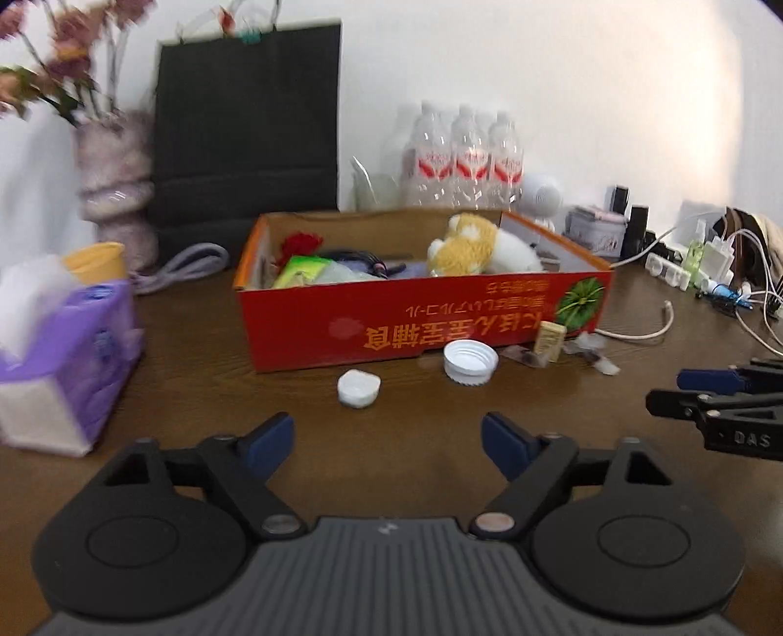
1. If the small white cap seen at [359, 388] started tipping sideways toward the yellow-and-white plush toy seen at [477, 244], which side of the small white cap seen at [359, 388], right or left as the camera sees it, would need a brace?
Right.
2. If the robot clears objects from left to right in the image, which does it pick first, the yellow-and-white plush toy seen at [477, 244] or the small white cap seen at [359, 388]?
The small white cap.
